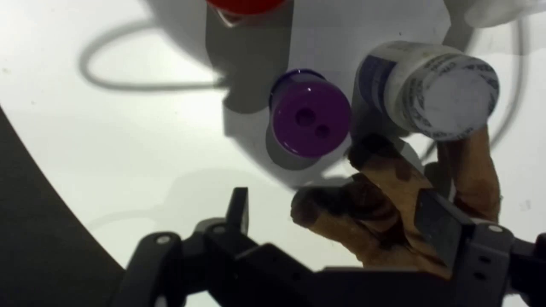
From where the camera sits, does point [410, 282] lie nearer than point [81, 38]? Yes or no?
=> yes
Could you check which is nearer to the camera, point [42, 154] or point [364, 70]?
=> point [364, 70]
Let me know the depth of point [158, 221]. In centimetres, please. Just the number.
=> 26.3
